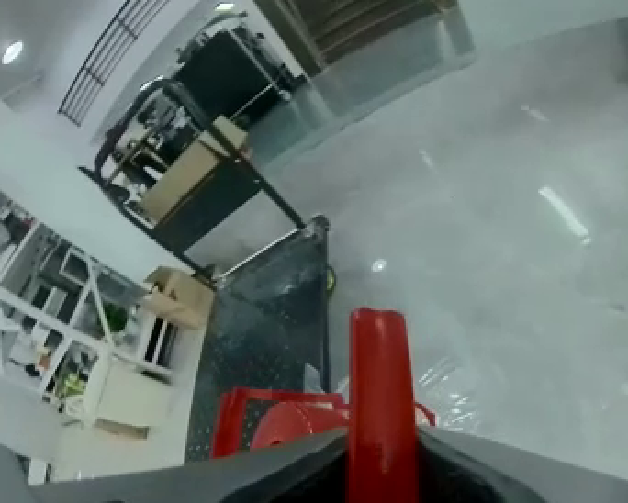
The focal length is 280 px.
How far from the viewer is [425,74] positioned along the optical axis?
1011 mm

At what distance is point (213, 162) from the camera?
1.487m

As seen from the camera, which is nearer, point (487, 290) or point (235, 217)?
point (487, 290)

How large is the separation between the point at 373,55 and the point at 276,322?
6.311 feet

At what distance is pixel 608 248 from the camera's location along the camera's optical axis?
44.8 centimetres

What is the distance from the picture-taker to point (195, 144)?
1427 mm

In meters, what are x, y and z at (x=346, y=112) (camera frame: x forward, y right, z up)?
(1.256, 0.125, 0.648)

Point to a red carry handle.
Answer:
(375, 369)

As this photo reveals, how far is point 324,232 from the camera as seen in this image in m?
0.983

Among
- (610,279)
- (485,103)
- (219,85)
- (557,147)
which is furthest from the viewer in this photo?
(219,85)

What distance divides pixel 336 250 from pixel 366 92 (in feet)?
2.646

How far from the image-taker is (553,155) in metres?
0.703

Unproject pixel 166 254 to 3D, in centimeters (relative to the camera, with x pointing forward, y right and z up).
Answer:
(165.2, -87.7, 0.0)

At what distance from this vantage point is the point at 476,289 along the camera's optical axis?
0.653 meters

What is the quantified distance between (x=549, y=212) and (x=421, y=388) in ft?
2.066

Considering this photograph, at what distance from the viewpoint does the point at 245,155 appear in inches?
68.85

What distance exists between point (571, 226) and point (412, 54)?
1.321m

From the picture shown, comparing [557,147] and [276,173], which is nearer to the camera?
[557,147]
